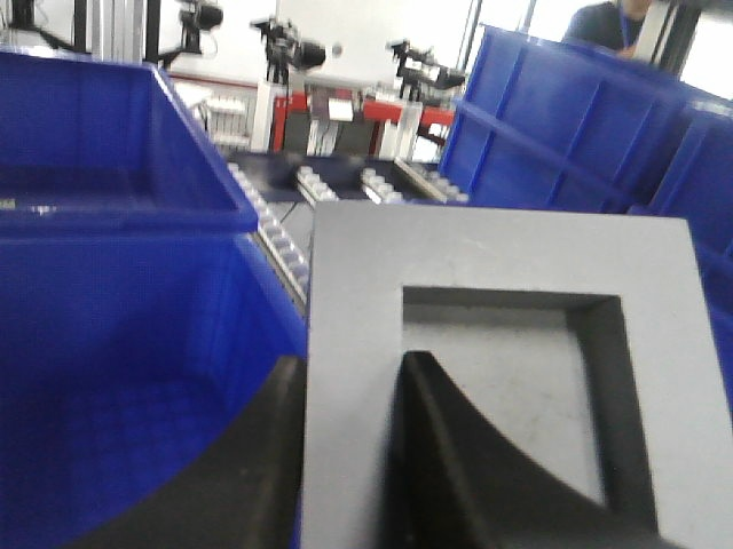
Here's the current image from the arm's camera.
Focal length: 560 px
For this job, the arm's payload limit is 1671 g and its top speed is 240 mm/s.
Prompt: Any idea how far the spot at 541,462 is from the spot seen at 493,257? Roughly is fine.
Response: 2 inches

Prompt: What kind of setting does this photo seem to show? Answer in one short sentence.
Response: It looks like an indoor work area with plastic bins and rows of rollers.

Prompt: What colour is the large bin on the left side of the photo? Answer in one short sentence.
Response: The large bin on the left is blue.

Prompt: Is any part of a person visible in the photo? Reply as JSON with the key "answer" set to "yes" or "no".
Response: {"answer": "yes"}

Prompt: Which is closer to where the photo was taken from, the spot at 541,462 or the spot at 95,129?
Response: the spot at 541,462

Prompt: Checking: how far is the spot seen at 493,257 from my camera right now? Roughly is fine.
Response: 5 inches

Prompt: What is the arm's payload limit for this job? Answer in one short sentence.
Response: The payload limit is 1671 g.

